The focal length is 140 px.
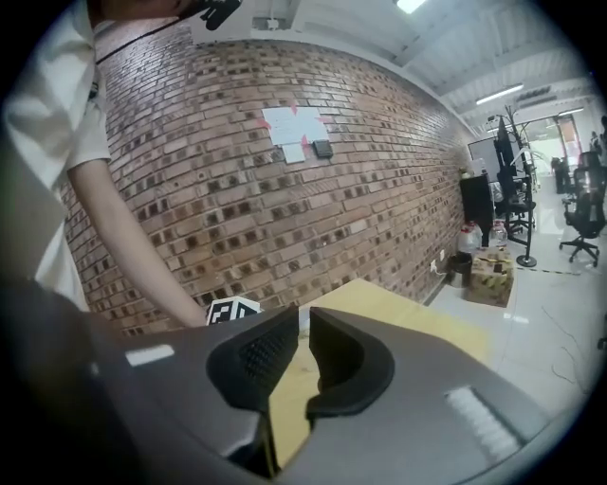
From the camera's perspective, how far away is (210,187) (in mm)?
493

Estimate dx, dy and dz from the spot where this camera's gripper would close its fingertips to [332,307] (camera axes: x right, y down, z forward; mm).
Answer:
(124, 238, 448)

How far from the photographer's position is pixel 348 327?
0.239 ft

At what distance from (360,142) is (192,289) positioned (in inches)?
44.39

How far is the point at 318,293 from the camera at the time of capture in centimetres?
66.4

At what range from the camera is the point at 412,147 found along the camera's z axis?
89.1 cm

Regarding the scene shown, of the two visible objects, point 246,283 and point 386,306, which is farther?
point 246,283

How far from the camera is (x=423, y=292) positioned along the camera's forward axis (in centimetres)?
100.6

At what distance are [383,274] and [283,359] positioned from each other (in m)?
0.892

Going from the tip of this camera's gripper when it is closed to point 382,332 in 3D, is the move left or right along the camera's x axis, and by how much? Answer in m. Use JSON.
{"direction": "right", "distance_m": 0.050}

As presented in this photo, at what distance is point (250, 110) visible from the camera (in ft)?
1.695

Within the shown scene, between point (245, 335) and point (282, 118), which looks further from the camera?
point (282, 118)

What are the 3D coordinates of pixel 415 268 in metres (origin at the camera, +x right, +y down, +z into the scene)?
(0.863, 0.240, 0.930)

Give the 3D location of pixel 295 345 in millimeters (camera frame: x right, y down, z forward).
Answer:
(-7, 87, 100)

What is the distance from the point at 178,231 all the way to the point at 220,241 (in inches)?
7.06

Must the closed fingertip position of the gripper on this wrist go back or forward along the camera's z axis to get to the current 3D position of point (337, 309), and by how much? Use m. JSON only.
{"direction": "forward", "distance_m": 0.426}

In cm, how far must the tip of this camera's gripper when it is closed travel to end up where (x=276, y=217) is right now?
51.0

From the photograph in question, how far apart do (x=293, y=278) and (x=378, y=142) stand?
96.8cm

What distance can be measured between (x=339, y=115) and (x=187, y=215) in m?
0.926

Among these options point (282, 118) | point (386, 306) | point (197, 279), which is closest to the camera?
point (386, 306)

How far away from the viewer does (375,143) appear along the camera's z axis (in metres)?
0.751

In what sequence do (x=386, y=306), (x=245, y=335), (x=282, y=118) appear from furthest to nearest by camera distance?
(x=282, y=118) → (x=386, y=306) → (x=245, y=335)

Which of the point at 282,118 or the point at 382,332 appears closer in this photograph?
the point at 382,332

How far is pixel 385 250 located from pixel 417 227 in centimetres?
41.1

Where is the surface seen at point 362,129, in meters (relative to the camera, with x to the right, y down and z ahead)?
(0.359, -0.665, 0.719)

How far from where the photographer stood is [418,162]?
0.919 meters

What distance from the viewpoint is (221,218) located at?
515 millimetres
